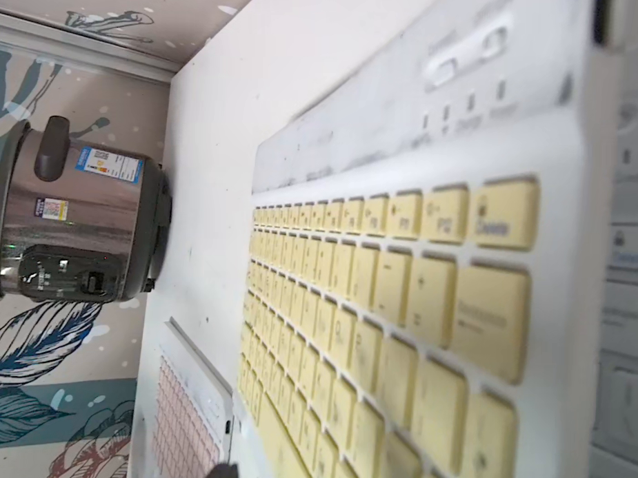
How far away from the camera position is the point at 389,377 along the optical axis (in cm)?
9.2

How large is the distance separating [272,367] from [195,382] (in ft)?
0.785

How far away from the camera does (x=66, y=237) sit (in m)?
0.537

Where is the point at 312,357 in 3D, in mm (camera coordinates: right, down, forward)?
(-1, 33, 142)

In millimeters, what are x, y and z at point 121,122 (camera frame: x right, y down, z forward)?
(-295, -165, 722)

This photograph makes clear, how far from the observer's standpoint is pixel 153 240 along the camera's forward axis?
58.3cm

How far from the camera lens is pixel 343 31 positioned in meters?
0.245

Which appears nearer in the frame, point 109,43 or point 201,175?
point 201,175

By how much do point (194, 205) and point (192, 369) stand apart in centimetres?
15.8

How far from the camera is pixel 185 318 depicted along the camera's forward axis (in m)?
0.483

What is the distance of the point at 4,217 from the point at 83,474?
0.436m

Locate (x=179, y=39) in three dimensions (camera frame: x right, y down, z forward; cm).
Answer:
(-18.1, -24.6, 62.2)

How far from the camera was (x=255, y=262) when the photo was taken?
26.4 centimetres

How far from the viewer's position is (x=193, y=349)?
44.7 centimetres

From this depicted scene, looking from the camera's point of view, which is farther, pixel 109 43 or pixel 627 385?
pixel 109 43

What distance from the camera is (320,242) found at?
0.484ft

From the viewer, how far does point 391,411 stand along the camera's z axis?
3.52 inches

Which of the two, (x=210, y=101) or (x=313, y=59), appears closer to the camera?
(x=313, y=59)

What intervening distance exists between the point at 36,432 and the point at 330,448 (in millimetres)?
763

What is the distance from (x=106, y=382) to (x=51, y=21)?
49.3cm

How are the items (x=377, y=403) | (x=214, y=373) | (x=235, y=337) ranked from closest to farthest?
(x=377, y=403), (x=235, y=337), (x=214, y=373)

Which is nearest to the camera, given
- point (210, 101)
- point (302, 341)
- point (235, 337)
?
point (302, 341)

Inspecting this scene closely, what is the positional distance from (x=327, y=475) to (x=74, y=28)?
702 mm
